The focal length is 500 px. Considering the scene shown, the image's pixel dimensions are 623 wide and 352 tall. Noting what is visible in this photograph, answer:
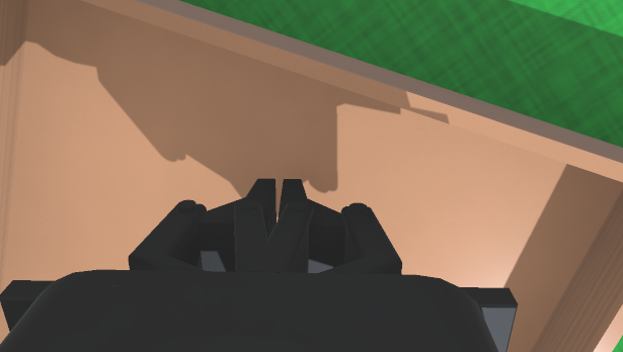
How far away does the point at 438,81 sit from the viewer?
0.141 meters

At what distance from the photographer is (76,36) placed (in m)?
0.152

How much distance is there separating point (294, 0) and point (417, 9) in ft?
0.113

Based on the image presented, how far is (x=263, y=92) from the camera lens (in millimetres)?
147

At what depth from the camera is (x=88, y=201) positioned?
0.169 metres

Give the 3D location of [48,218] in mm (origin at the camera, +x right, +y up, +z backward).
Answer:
(-91, -15, -174)

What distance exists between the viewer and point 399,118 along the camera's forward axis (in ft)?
0.468

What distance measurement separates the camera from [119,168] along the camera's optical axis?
163 millimetres

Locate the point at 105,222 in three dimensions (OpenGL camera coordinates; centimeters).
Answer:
(-7.0, -1.6, -17.1)

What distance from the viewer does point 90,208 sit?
170 mm

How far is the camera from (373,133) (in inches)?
5.72

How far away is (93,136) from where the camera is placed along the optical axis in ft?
0.530

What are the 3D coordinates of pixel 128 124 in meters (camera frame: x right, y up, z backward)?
(-0.058, 0.016, -0.158)
